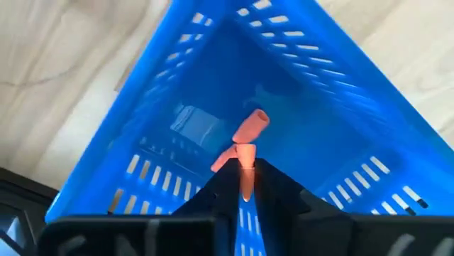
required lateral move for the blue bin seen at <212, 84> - left
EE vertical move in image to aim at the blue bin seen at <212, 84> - up
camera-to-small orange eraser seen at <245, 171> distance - 3.9 in
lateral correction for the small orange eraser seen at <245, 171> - left 0.1 in
